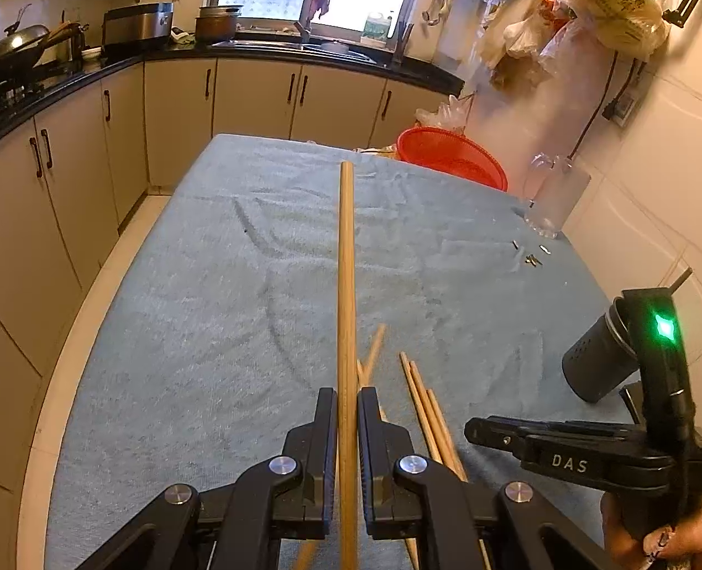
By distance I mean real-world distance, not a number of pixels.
The distance separating the spot at pixel 82,321 and the spot at pixel 92,251 is roughly 27 centimeters.
Taking depth into account, the spot at pixel 127,124 and the spot at pixel 161,305 are 135 centimeters apart.
The spot at pixel 127,124 sits 110 centimeters from the camera.
The camera sees the spot at pixel 161,305 at a depth of 26 centimeters.
The distance from the camera to the spot at pixel 570,511 is 20 centimeters.
